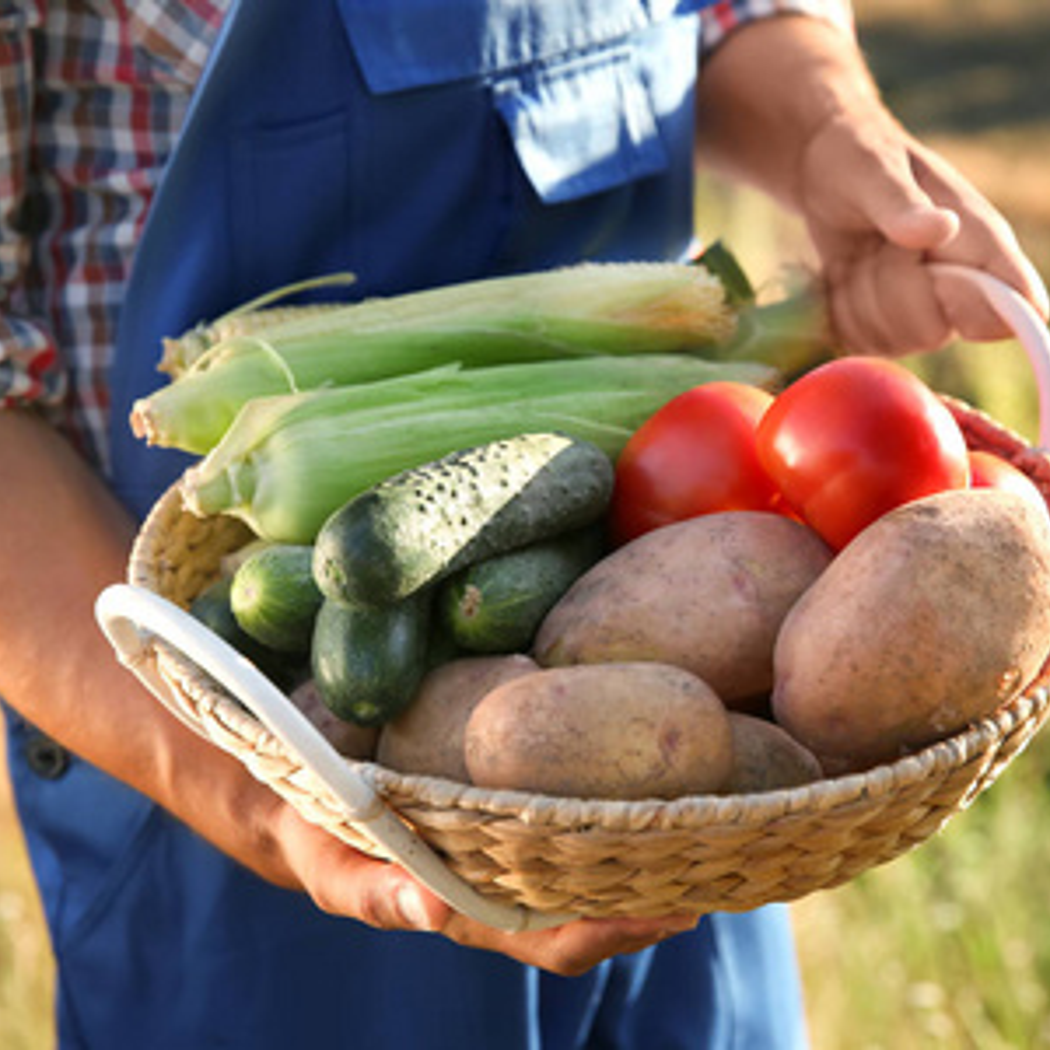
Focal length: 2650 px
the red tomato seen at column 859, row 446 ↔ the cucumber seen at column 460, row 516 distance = 148mm
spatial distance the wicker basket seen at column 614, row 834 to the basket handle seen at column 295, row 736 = 108mm
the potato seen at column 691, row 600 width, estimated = 67mm
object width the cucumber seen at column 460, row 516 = 39mm
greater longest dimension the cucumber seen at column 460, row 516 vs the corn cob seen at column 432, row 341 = the corn cob
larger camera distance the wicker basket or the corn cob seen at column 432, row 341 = the corn cob
